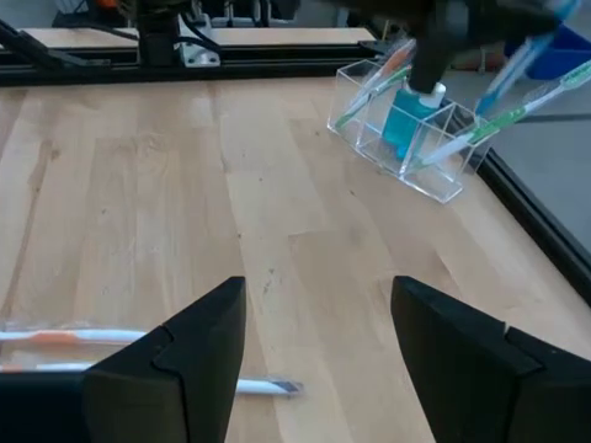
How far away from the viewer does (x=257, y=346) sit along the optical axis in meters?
0.300

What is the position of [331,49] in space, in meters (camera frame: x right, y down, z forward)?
(0.056, -0.271, 0.632)

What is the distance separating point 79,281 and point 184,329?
29.5cm

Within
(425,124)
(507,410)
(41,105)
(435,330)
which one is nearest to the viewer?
(507,410)

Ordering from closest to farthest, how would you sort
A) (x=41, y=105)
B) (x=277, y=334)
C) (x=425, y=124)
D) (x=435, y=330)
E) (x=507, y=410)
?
(x=507, y=410) < (x=435, y=330) < (x=277, y=334) < (x=425, y=124) < (x=41, y=105)

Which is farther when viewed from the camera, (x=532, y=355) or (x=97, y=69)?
(x=97, y=69)

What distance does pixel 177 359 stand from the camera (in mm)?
61

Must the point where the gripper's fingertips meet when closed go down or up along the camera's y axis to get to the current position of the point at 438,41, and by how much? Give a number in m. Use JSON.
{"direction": "up", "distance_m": 0.134}

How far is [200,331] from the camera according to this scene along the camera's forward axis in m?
0.071

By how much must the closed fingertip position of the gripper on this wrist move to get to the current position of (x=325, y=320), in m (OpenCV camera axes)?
(0.018, 0.061, 0.213)

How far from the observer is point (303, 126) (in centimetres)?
51.4

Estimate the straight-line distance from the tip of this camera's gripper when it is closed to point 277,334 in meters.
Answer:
0.212

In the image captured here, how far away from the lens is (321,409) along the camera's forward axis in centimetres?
27.4

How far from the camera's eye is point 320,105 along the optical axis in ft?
1.823

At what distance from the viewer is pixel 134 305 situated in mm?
311

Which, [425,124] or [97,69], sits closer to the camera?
[425,124]

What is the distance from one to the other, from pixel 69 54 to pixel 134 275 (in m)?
0.392

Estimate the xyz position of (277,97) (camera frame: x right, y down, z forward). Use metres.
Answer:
(-0.026, -0.173, 0.556)

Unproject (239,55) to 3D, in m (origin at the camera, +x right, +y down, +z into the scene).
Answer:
(-0.085, -0.248, 0.595)

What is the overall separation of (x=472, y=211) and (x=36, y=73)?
1.844 ft

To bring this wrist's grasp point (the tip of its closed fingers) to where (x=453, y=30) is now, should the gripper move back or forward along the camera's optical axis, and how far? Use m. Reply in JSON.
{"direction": "forward", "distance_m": 0.140}

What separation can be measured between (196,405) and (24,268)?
333mm

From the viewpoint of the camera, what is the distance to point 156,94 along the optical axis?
0.529 m

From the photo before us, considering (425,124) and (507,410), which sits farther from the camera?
(425,124)

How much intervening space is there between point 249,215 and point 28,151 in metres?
0.258

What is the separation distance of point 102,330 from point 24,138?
0.918ft

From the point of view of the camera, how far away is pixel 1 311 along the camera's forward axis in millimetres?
293
